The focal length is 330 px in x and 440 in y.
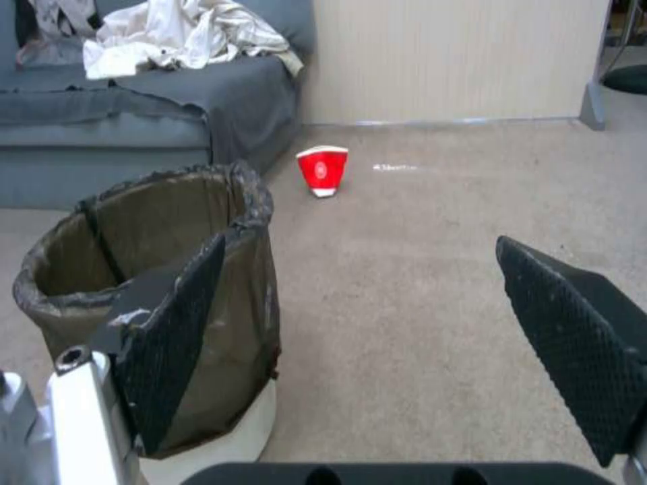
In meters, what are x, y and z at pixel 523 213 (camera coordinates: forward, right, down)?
(0.814, 0.494, -0.062)

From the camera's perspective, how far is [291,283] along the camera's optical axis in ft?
2.29

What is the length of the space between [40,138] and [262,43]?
28.20 inches

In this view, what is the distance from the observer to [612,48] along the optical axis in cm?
221.6

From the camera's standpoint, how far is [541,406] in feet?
1.44

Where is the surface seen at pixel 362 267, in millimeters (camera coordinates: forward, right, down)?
(718, 84, 33)

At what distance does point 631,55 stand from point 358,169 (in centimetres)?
200.4

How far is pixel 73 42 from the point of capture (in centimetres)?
144.1

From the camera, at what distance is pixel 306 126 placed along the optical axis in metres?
1.51

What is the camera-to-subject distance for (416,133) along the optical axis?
132.5 centimetres

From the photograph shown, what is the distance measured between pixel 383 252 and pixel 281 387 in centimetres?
34.9

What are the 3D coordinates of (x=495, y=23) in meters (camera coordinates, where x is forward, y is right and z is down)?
(1.231, 0.643, -0.629)

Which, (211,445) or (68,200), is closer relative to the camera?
(211,445)

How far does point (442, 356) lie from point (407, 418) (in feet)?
0.37

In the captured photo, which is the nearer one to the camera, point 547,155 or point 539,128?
point 547,155

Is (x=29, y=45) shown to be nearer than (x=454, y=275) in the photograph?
No

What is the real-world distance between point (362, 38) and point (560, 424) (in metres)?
1.24

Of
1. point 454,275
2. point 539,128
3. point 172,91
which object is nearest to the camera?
point 454,275

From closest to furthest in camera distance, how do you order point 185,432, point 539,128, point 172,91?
point 185,432
point 172,91
point 539,128

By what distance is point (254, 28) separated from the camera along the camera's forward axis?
115.1 cm

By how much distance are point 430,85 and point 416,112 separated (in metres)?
0.10

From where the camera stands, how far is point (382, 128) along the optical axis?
1408 millimetres

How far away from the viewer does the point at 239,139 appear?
0.92 m
